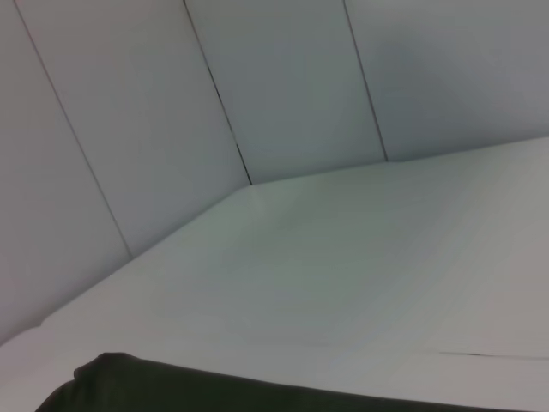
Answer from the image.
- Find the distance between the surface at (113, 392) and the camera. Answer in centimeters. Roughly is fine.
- 56 cm
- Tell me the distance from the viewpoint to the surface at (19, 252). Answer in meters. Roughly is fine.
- 0.88 m
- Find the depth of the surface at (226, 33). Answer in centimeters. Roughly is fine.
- 114 cm
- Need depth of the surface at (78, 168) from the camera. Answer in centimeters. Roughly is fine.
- 97 cm
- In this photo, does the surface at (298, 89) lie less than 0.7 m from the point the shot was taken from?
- No
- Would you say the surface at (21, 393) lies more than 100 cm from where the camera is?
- No
